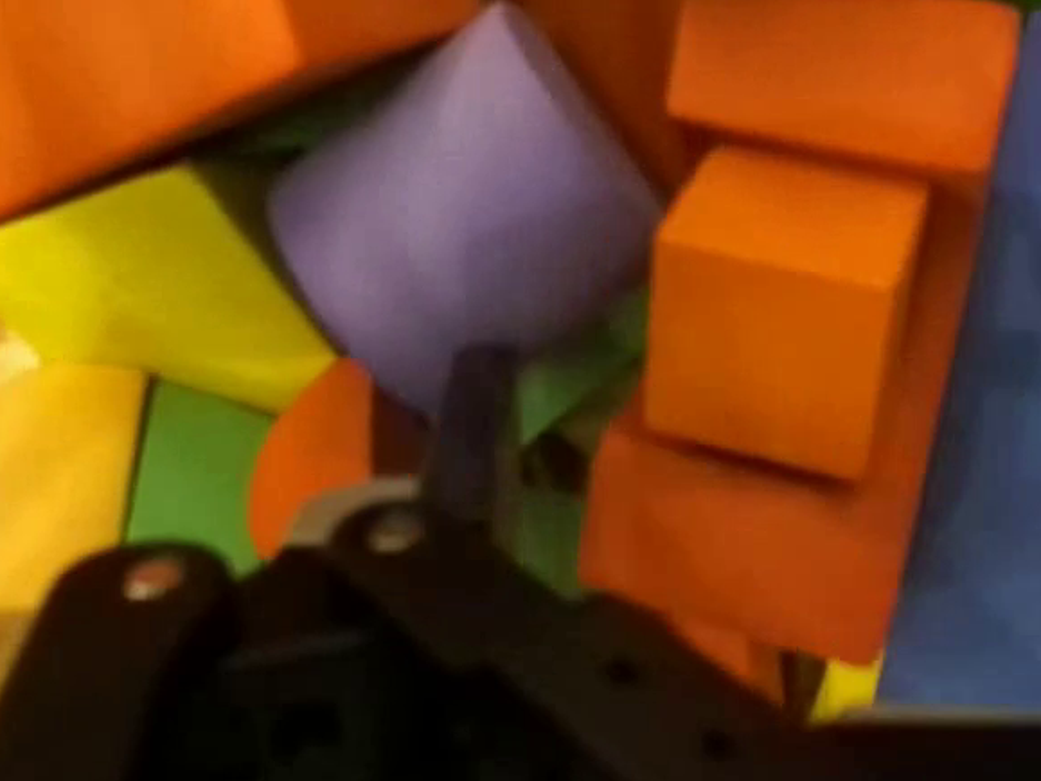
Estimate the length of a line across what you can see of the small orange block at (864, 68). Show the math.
True size ≈ 3.6 cm
Opposite edges: (678, 24), (1003, 102)
Apparent size = sqrt((1003 - 678)^2 + (102 - 24)^2) = 334 px
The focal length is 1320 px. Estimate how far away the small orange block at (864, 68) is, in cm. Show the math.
Distance from the camera = focal length * true size / apparent size = 1320 * 3.6 / 334 = 14.2 cm
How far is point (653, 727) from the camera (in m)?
0.084
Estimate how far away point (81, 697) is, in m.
0.091
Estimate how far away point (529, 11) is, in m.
0.165
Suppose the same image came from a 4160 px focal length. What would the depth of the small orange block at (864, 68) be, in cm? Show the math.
Distance from the camera = focal length * true size / apparent size = 4160 * 3.6 / 334 = 44.8 cm
